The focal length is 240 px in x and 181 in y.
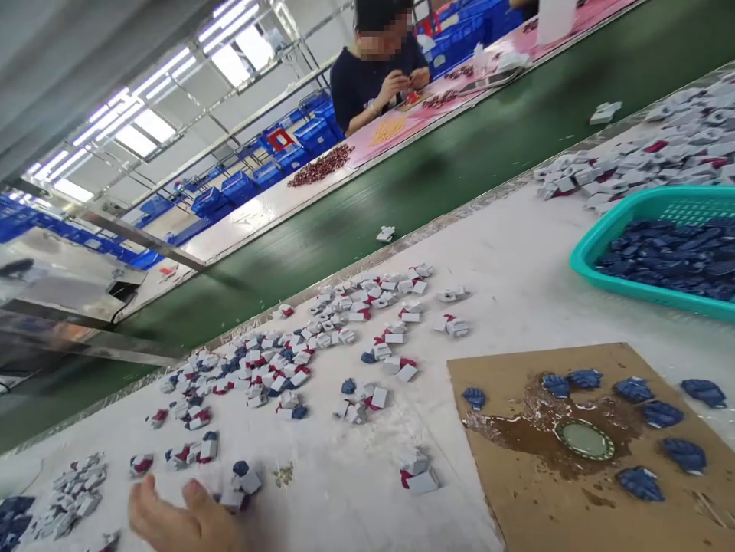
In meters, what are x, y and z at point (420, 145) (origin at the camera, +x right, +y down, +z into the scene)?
(0.146, -0.492, 0.721)

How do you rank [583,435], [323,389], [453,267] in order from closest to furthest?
[583,435] < [323,389] < [453,267]

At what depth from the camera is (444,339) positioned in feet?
1.022

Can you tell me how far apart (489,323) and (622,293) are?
127 millimetres

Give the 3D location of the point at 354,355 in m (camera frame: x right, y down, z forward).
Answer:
(-0.020, 0.150, 0.343)

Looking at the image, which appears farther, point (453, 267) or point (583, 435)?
point (453, 267)

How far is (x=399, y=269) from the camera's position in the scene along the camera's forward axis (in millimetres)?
397

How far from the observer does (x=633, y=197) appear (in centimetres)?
28.4

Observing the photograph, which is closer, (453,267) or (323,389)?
(323,389)

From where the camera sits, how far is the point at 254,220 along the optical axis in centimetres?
88.3

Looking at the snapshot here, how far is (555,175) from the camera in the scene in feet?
1.270

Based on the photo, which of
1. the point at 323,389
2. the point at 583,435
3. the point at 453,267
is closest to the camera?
the point at 583,435

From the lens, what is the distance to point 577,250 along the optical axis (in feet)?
0.884

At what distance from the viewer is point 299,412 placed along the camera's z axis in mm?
304

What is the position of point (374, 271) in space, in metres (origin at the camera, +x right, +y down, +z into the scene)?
(0.010, -0.011, 0.421)

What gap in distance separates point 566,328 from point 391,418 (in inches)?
8.91

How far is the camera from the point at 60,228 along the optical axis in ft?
7.370

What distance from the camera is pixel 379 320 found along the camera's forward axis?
14.11 inches

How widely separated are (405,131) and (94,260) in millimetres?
1368

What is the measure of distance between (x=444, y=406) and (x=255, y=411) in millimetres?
272

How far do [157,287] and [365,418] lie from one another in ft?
3.496

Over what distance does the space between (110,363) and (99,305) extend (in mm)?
464
